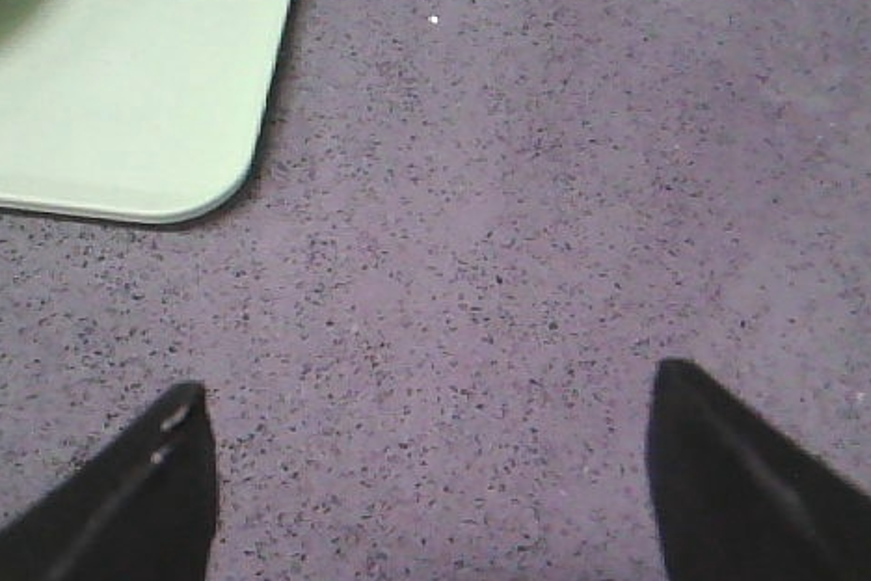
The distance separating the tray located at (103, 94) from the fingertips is 12.2 inches.
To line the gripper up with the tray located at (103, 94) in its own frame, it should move 5.5 inches left and 1.1 inches down.
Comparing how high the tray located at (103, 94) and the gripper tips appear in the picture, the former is higher.
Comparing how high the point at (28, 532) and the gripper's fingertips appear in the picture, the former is lower.
